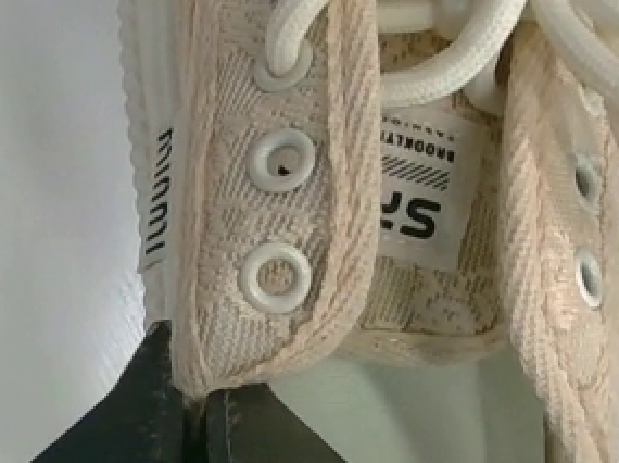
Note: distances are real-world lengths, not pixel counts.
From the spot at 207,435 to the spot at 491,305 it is 55 millimetres.
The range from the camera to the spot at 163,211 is 124 millimetres.
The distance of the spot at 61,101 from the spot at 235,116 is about 214 millimetres.
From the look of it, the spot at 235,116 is 116 millimetres from the camera.
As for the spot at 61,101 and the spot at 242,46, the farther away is the spot at 61,101.
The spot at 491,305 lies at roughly 132 millimetres from the camera.
